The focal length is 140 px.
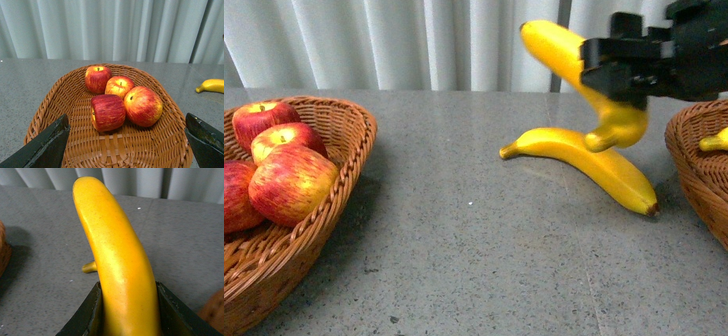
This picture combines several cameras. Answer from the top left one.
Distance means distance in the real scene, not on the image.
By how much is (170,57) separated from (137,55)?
0.160 meters

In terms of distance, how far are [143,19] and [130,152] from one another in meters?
0.503

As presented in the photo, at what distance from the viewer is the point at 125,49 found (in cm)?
63.2

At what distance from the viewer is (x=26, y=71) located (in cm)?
51.8

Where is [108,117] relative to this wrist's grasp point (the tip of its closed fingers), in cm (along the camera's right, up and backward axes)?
(-1.4, -3.0, -12.8)

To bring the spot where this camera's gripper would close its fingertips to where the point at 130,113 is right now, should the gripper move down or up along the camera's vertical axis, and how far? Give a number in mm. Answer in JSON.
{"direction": "down", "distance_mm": 27}

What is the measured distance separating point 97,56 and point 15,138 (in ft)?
1.544

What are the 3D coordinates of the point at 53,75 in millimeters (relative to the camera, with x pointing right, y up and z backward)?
(-207, 37, -493)

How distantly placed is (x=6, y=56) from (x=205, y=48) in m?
0.903

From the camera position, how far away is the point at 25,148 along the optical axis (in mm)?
69

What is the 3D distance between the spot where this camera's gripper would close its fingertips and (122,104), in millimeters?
145

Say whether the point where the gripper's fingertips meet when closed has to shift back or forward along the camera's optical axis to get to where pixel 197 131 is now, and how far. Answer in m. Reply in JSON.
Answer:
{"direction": "back", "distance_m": 0.017}

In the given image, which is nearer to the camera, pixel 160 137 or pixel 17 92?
pixel 160 137

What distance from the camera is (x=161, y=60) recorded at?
0.639 metres

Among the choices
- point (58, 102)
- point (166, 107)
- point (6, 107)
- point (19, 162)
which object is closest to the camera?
point (19, 162)

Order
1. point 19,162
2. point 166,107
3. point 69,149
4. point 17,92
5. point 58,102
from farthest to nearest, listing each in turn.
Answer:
point 17,92, point 58,102, point 166,107, point 69,149, point 19,162

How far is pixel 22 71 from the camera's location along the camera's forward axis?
518 mm

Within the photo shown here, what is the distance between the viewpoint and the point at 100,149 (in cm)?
23.0

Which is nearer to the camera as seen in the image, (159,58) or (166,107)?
(166,107)

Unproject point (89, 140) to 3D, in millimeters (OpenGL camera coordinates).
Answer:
(-39, -96, -243)

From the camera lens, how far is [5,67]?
551mm

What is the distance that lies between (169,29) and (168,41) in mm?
52

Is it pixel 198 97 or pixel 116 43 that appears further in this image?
pixel 116 43

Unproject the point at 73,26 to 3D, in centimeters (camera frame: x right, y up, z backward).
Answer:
(-16.3, 25.2, -58.7)

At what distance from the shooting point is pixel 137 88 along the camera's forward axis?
10.30 inches

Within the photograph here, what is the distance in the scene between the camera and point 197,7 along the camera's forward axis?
524 millimetres
